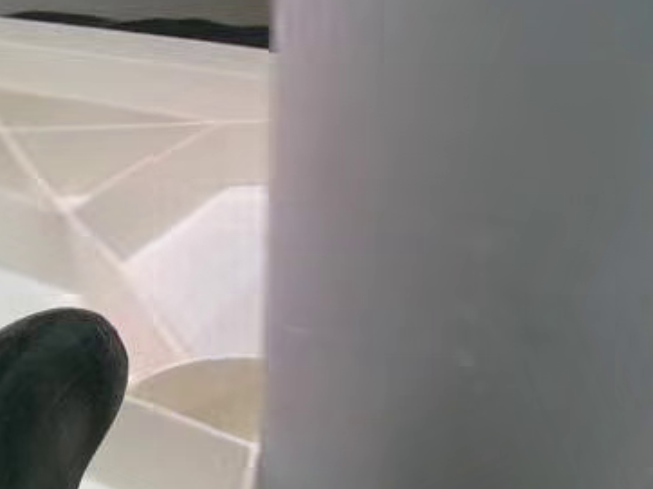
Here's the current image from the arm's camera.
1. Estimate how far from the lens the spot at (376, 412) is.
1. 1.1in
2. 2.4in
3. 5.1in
2. 2.4in
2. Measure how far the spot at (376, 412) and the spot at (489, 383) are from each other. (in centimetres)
1.0cm
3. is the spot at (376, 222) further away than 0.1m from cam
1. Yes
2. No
2. No
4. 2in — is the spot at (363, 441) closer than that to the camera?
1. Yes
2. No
2. No
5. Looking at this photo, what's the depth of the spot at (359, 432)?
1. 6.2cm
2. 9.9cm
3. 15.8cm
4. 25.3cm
1. 6.2cm
